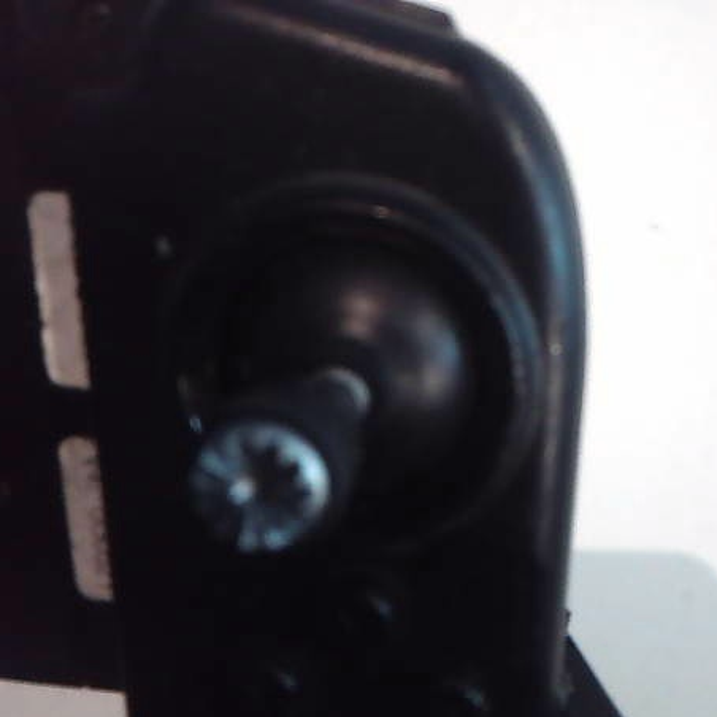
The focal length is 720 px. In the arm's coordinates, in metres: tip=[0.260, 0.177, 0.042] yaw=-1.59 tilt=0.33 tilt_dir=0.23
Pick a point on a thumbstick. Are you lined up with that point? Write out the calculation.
Thumbstick: at (273, 475)
Going straight down, the gripper lands at: (417, 593)
Gap right in the picture ≈ -0.002 m
Gap up in the picture ≈ 0.040 m
Picture right, in the arm's axes = (cos(yaw), sin(yaw)) = (cos(-1.59), sin(-1.59)) = (-0.019, -1.000)
Picture up, in the arm's axes = (-sin(yaw), cos(yaw)) = (1.000, -0.019)
Move = gap right × picture right + gap up × picture up = -0.002 × (-0.019, -1.000) + 0.040 × (1.000, -0.019) = (0.040, 0.001) m
New position = tip + move = (0.260, 0.177) + (0.040, 0.001) = (0.300, 0.178) m
Distance to move = √(0.040² + 0.001²) = 0.040 m
Lined up (within 0.02 m)? 0.040 ≥ 0.02, so no
